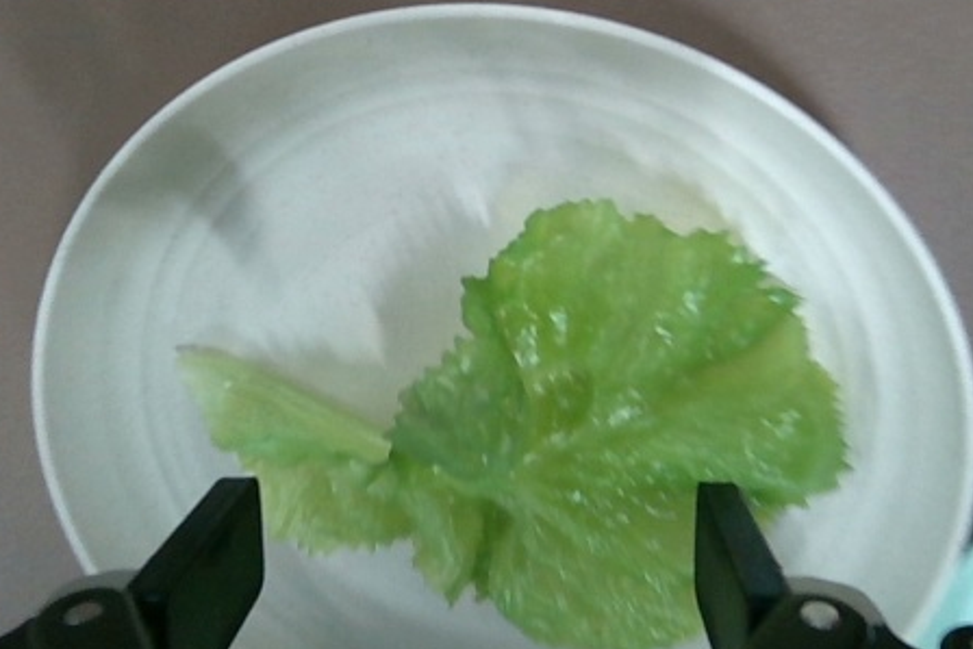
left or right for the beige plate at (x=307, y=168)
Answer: left
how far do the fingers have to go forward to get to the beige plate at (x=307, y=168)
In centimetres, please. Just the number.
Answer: 4.6
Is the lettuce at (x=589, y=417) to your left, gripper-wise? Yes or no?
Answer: no
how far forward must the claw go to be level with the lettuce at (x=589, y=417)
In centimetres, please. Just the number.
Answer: 5.1
